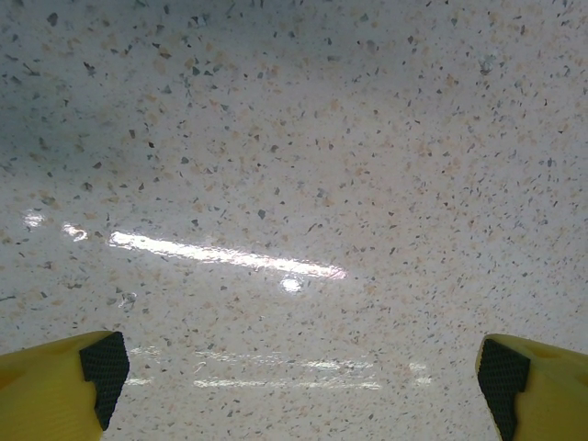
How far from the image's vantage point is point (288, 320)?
0.18 meters

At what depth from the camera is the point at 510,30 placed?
0.15 meters

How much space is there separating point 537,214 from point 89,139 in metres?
0.23

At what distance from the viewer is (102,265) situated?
0.472 ft

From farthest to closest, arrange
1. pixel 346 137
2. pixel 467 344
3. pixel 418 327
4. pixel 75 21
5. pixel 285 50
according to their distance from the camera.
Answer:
pixel 467 344
pixel 418 327
pixel 346 137
pixel 285 50
pixel 75 21

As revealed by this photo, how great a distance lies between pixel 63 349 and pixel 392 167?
0.451 feet

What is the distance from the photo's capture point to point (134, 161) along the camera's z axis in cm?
13.0

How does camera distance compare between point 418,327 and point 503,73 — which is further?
point 418,327

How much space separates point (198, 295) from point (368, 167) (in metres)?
0.10

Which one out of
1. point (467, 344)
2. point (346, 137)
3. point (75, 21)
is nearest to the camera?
point (75, 21)

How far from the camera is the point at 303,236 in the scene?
165 mm

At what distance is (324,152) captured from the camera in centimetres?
15.0

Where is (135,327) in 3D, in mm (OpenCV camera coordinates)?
(-72, 49, 161)

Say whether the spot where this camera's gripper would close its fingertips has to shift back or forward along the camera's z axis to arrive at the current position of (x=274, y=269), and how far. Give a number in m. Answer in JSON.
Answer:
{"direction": "forward", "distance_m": 0.075}

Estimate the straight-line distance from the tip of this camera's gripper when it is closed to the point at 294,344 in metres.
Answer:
0.10

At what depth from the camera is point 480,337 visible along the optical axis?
238mm

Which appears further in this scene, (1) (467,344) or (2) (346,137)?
(1) (467,344)

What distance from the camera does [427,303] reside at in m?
0.21

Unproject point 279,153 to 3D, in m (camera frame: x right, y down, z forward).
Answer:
(-0.006, -0.027, 0.144)

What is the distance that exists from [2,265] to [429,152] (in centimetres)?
18.1

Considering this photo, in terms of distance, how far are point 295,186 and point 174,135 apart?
2.06 inches

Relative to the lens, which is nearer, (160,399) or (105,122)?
(105,122)

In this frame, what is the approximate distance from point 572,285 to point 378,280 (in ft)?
0.51

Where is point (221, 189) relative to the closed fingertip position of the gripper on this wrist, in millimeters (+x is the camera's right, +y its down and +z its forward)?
(-30, -46, 51)

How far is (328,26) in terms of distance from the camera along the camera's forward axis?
0.423 ft

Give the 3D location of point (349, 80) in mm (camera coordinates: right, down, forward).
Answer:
(22, -55, 139)

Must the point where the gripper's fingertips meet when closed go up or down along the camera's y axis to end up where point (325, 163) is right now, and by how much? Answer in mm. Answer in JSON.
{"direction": "up", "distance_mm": 58}
